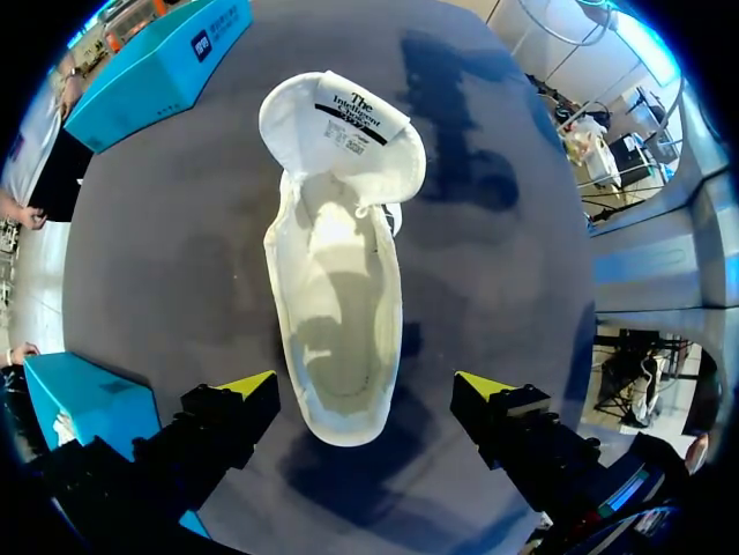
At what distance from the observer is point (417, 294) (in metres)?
0.237

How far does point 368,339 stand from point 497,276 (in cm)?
15.8

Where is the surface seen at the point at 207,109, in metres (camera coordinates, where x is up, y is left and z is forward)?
(0.259, 0.238, 0.234)

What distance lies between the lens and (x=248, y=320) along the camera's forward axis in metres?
0.219

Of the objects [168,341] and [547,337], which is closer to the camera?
[168,341]

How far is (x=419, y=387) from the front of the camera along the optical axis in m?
0.229

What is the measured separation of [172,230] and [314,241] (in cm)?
18.2

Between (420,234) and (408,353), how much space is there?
0.121 m

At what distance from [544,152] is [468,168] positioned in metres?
0.186

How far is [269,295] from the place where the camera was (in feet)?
0.733

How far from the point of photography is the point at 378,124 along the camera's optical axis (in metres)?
0.080

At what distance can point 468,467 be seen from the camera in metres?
0.224

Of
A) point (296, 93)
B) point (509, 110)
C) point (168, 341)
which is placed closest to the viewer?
point (296, 93)

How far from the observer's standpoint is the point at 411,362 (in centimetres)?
23.0

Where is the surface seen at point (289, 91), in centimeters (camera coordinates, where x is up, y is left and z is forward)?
(7.1, 2.9, 6.6)

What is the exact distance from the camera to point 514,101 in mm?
288

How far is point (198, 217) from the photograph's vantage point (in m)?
0.222

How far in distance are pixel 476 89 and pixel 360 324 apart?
0.409 meters

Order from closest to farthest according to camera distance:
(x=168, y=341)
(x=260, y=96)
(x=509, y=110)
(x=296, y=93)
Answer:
(x=296, y=93) → (x=168, y=341) → (x=260, y=96) → (x=509, y=110)

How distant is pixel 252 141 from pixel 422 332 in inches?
11.52

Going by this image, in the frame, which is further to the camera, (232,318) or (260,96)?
(260,96)

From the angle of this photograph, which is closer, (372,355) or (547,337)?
(372,355)

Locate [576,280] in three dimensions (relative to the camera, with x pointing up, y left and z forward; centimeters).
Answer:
(0.5, -31.1, 26.3)
